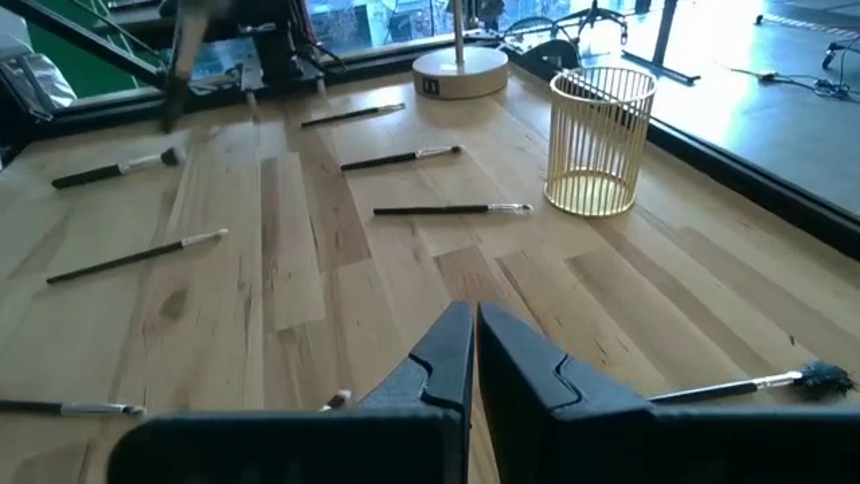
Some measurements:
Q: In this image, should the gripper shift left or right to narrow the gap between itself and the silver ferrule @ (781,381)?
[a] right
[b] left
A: [a] right
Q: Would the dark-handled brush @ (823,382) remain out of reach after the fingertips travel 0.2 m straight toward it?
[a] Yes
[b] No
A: [a] Yes
